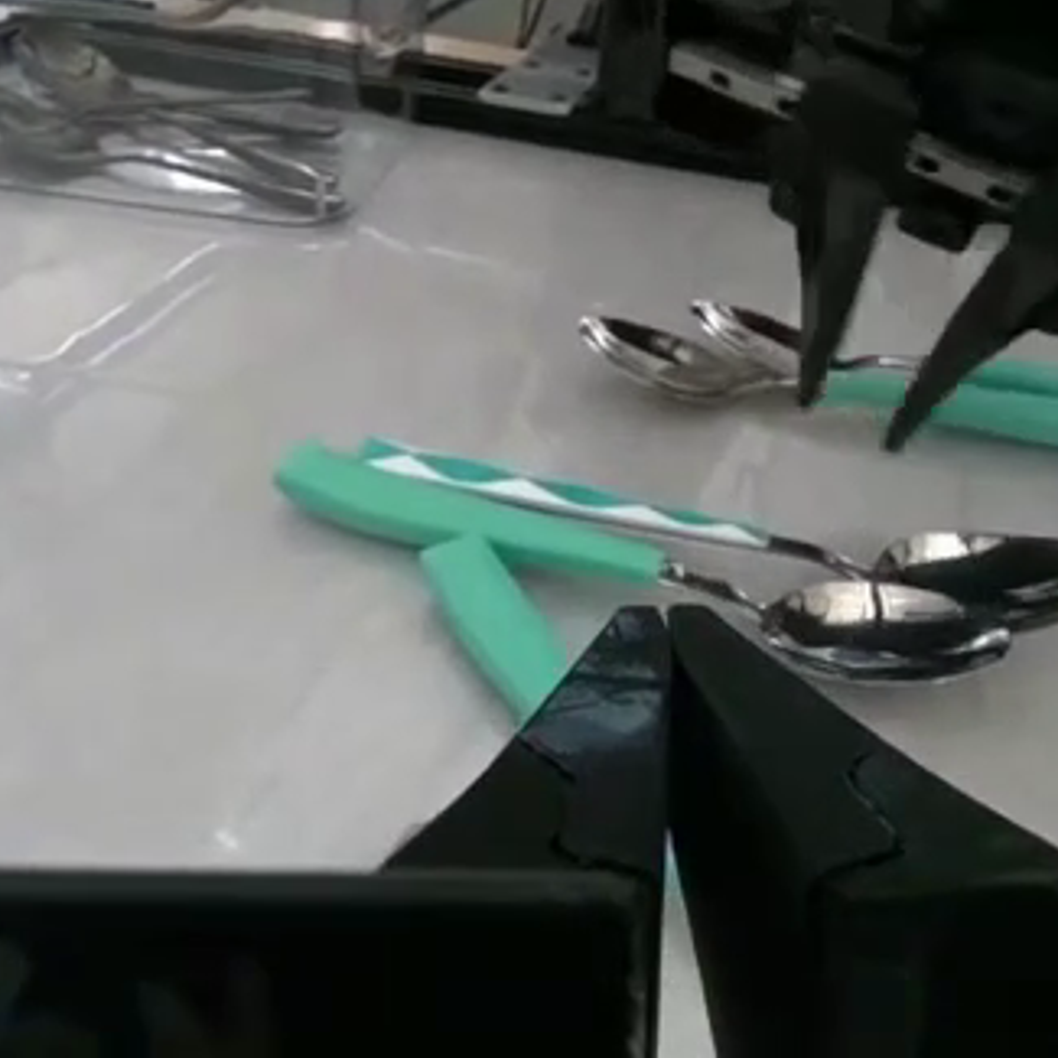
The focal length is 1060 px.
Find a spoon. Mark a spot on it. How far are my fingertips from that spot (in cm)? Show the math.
Where the fingertips would meet: at (647, 664), depth ≈ 11.0 cm
Spoon: at (870, 633), depth ≈ 25.5 cm
Forward = object depth - fingertip depth = 25.5 - 11.0 = 14.5 cm
Right of the fingertips ≈ 6.8 cm
Down from the fingertips ≈ 1.8 cm
Distance = √(forward² + right² + down²) = √(14.5² + 6.8² + 1.8²) = 16.1 cm
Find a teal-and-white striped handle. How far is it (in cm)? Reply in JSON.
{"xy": [545, 493], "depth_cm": 30.0}
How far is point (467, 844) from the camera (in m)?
0.060
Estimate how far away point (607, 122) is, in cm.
54.8
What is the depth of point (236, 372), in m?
0.358
